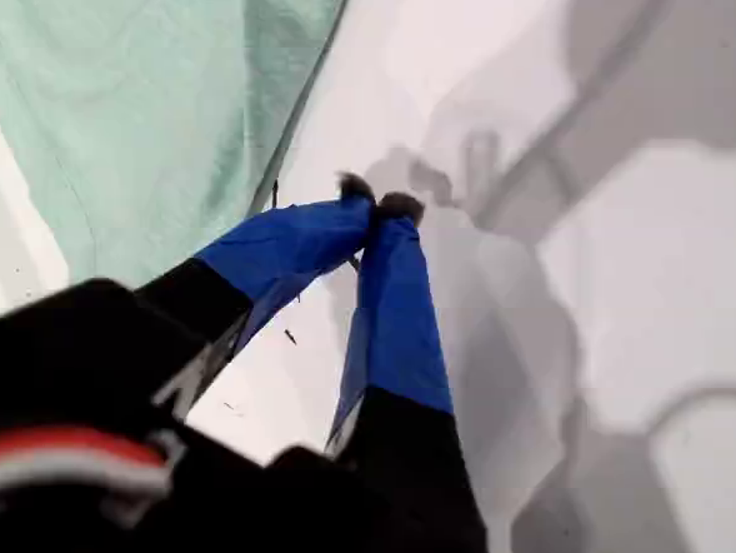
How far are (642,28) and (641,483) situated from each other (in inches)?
4.36

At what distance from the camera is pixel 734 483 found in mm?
144

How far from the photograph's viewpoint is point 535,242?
0.517ft

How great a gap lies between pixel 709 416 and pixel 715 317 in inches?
0.96

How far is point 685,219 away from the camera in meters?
0.136

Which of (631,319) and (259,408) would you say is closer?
(631,319)

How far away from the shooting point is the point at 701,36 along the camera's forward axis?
12.5 centimetres

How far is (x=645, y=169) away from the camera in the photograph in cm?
13.7

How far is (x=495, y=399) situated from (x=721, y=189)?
0.081m

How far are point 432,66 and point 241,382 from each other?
5.38 inches

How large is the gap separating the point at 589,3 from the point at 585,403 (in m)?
0.098

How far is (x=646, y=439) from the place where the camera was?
15.7cm

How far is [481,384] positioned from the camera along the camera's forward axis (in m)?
0.178

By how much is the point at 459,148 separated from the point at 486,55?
2.4 cm

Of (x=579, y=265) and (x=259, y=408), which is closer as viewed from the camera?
(x=579, y=265)

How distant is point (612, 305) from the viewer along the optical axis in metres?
0.152

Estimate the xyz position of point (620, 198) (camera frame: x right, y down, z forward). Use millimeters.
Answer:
(59, -18, 144)

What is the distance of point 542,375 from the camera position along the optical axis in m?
0.167

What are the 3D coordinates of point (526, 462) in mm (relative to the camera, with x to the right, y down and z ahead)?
(45, 53, 177)

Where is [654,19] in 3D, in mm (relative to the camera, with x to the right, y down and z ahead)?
(60, -54, 129)

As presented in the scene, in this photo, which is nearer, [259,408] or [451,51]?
[451,51]
